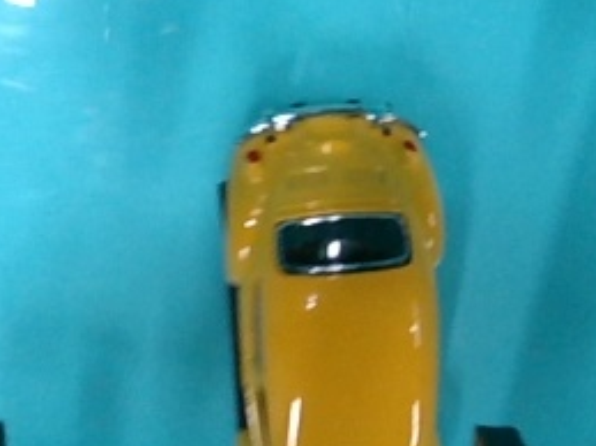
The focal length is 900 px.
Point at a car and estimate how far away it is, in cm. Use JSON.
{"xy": [334, 368], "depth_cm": 16.3}
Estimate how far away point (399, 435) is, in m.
0.166
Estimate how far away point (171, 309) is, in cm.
20.2
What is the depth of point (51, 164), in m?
0.192
